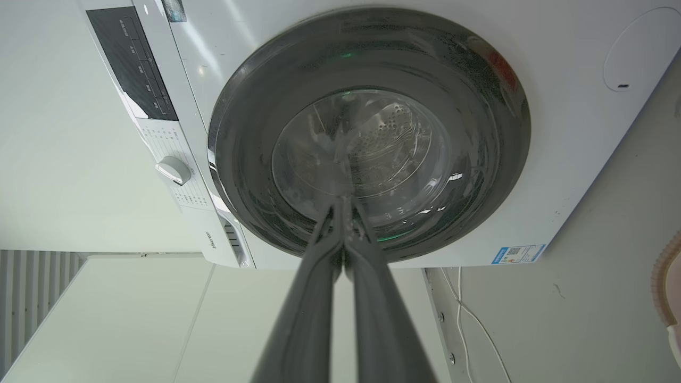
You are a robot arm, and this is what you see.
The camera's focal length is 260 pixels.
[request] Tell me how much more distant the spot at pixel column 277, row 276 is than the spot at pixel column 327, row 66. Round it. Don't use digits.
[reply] one hundred twenty centimetres
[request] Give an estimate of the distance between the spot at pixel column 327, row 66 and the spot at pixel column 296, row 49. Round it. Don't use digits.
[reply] four centimetres
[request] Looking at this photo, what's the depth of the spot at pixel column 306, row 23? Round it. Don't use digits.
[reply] thirty-one centimetres
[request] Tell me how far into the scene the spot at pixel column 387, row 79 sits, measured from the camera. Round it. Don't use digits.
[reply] thirty-four centimetres
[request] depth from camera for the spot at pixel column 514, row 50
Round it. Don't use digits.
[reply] thirty-six centimetres
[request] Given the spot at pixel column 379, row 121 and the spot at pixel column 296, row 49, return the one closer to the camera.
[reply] the spot at pixel column 296, row 49
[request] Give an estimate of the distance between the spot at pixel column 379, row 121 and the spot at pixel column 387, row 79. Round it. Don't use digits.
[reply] twelve centimetres
